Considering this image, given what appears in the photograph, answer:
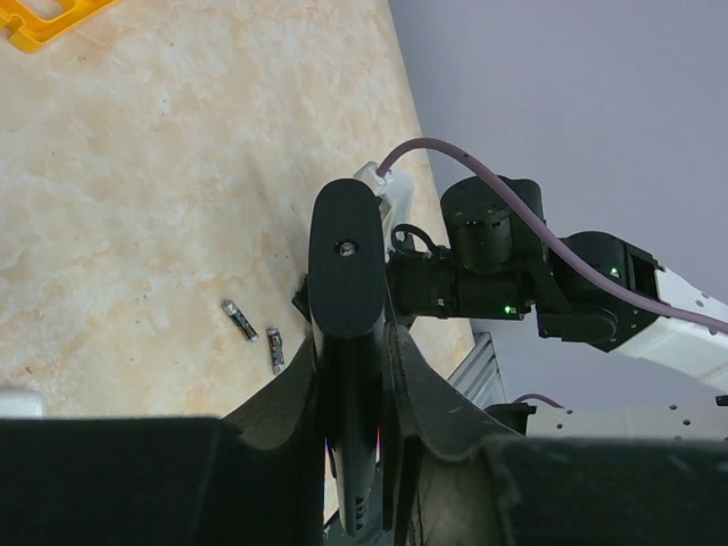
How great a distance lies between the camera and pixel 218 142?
437 millimetres

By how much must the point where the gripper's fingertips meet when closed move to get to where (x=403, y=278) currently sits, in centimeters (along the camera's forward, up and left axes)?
(27.3, 1.5, -3.4)

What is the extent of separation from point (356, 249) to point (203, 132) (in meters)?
0.371

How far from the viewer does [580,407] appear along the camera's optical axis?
85.5 centimetres

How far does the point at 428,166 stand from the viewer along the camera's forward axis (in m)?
0.810

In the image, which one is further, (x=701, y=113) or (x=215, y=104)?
(x=701, y=113)

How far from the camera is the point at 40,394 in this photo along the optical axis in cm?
28.4

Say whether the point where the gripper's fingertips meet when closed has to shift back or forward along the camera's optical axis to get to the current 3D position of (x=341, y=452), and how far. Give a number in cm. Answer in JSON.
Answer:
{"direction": "back", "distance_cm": 2.7}

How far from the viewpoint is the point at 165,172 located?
38.5cm

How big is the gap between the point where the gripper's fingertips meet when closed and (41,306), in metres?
0.245

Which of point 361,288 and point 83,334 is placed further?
point 83,334

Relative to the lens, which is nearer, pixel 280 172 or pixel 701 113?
pixel 280 172

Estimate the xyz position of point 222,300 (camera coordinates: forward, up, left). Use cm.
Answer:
(41.4, -2.4, 11.9)

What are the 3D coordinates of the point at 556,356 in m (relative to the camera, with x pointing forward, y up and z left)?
(0.857, -0.146, -0.337)

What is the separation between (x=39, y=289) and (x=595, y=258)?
1.253ft

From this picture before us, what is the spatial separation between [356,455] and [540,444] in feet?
0.291

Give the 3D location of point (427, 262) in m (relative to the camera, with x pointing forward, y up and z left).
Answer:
(0.421, 0.009, -0.054)

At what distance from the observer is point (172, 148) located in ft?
1.293

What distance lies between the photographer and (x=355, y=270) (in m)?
0.095

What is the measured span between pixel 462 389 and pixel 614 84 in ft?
1.654

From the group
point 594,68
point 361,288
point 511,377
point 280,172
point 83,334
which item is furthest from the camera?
point 511,377

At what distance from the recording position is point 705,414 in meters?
0.465

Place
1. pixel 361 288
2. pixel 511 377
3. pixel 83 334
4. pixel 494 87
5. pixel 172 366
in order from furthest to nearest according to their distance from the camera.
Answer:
pixel 511 377
pixel 494 87
pixel 172 366
pixel 83 334
pixel 361 288

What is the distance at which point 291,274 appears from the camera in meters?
0.491

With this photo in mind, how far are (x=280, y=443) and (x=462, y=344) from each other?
76.7cm

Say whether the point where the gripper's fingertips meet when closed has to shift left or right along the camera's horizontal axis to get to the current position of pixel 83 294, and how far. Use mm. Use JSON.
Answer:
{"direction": "left", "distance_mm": 183}

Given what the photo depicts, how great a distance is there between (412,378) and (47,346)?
0.910 ft
